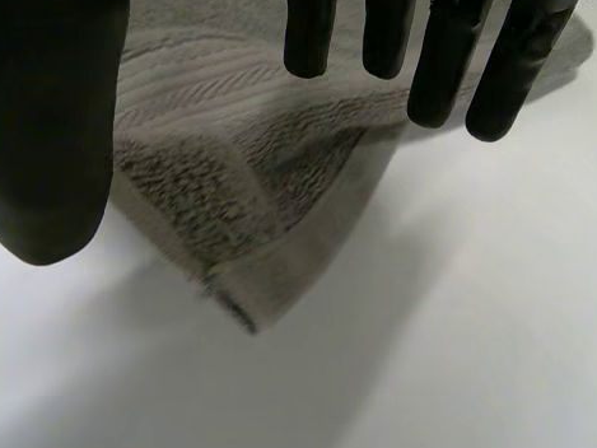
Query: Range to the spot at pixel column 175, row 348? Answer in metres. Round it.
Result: 0.19 m
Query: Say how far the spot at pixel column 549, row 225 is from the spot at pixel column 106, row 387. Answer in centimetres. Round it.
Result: 24 cm
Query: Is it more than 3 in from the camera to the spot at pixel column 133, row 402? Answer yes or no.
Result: yes
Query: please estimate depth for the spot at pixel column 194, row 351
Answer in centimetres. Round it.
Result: 19 cm
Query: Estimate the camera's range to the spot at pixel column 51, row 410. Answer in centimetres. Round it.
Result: 16 cm
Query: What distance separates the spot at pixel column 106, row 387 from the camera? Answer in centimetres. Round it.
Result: 17 cm
